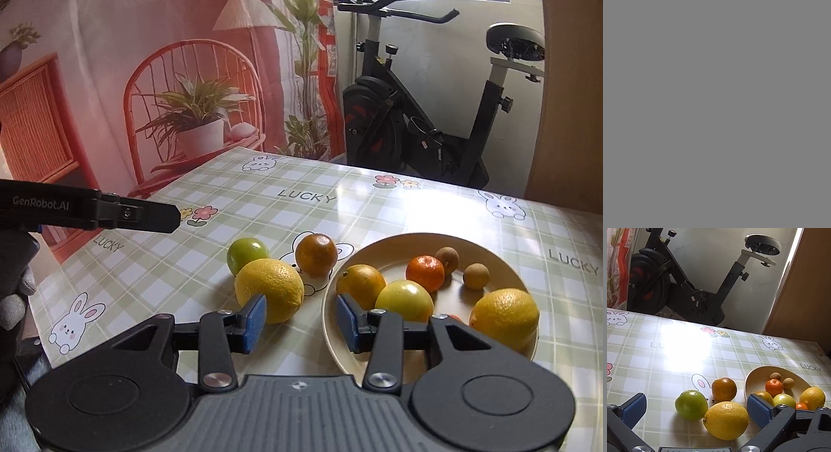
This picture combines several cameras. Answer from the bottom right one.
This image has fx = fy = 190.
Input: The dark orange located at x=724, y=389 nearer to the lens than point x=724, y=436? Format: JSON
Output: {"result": false}
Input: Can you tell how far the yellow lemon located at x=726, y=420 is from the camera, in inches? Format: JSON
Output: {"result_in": 8.8}
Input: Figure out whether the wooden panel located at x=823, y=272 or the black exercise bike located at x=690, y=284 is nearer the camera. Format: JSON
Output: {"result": "wooden panel"}
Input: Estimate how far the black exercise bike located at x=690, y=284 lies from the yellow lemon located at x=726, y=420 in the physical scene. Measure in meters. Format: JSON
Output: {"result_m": 0.828}
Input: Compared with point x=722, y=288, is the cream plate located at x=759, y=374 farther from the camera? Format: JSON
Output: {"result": false}
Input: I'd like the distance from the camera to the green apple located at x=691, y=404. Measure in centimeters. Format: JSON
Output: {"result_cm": 24.1}
